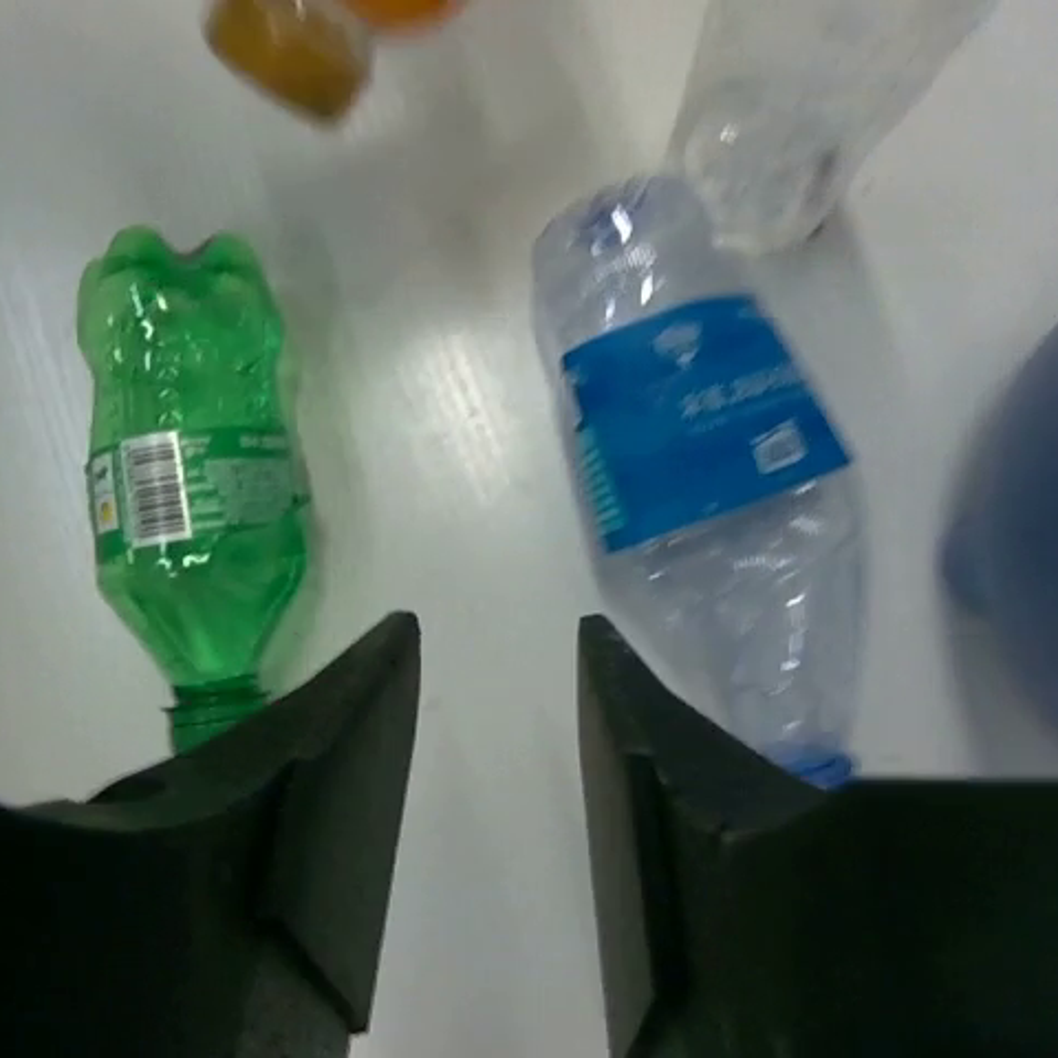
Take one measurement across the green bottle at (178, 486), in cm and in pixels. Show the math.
True span: about 6.3 cm
Edge pixels: (88, 498), (305, 471)
Span in the image = sqrt((305 - 88)^2 + (498 - 471)^2) = 219 px
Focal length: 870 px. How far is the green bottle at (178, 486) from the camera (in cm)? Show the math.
Depth = focal length * true span / span in the image = 870 * 6.3 / 219 = 25.0 cm
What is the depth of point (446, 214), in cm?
31.3
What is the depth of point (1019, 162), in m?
0.327
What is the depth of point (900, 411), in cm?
31.5
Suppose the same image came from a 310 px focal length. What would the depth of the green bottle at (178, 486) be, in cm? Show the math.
Depth = focal length * true span / span in the image = 310 * 6.3 / 219 = 8.9 cm
